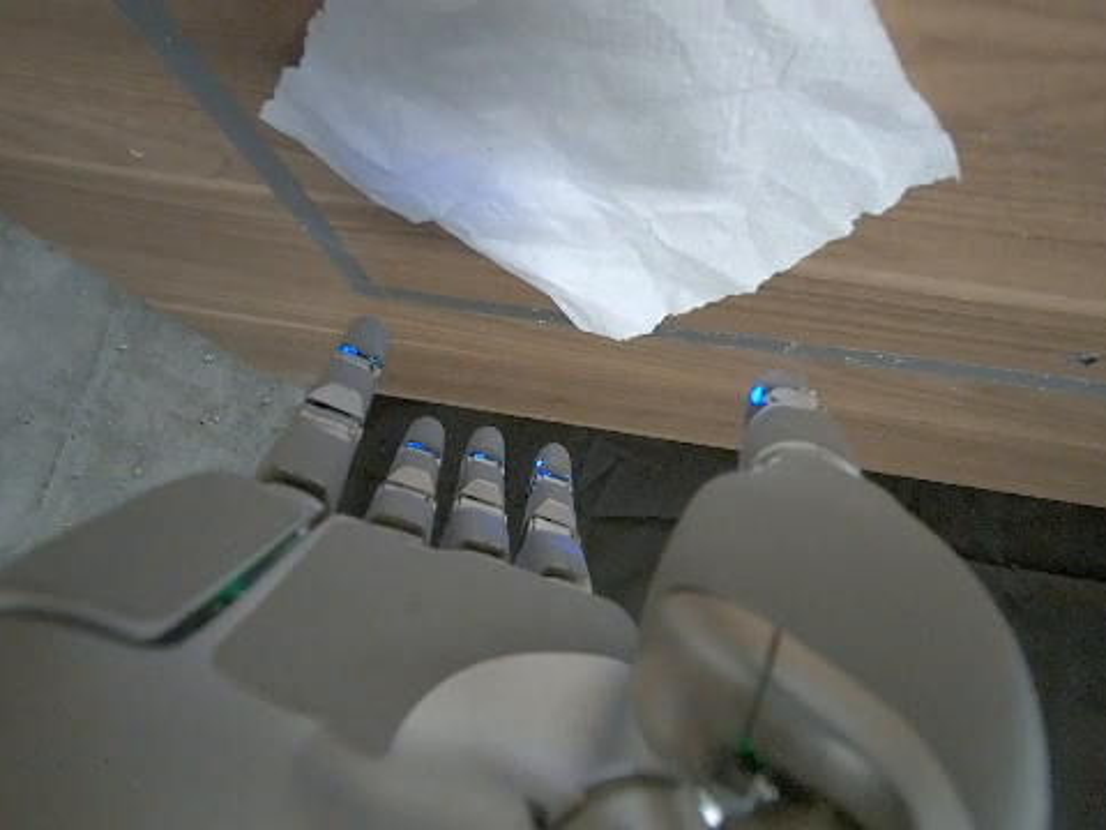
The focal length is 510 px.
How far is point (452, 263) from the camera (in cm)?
28.4
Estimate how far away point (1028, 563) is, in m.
0.608
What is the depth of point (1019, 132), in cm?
15.7
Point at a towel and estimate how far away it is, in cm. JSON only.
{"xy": [623, 139], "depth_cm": 17.8}
